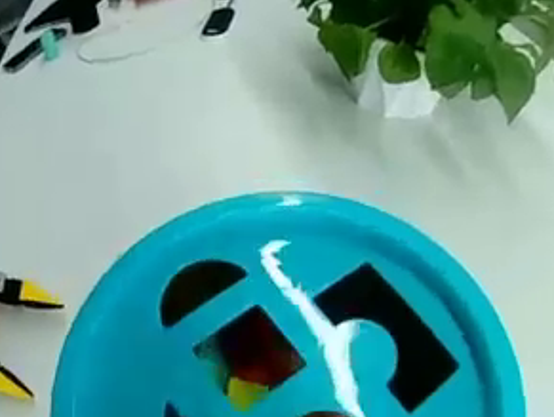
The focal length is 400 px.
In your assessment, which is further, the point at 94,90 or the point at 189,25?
the point at 189,25

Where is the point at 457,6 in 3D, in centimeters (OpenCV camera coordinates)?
(16.7, -21.1, 33.1)

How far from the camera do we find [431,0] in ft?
1.162

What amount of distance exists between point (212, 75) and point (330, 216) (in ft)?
1.595

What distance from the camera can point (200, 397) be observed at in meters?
0.141

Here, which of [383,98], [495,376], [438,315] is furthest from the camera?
[383,98]

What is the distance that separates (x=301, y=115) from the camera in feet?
1.755

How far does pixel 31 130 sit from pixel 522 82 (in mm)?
670

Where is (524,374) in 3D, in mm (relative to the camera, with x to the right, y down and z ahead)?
(251, 153, 321)

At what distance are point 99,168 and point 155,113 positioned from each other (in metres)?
0.116

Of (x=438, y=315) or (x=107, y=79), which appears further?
(x=107, y=79)

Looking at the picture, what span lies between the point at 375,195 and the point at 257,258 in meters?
0.300

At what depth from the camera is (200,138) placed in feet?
1.673

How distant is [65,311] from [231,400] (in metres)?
0.303

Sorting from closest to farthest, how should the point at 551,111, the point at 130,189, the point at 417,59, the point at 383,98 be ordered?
the point at 417,59
the point at 130,189
the point at 383,98
the point at 551,111

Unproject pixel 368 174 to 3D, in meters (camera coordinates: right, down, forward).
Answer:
(0.107, -0.043, 0.470)

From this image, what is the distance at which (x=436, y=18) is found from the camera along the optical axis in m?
0.326

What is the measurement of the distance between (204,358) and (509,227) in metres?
0.419

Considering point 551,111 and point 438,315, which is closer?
point 438,315

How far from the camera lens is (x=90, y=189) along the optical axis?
0.466m

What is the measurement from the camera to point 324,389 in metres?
0.142

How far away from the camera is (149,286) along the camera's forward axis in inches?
6.70

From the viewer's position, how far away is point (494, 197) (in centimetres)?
45.8
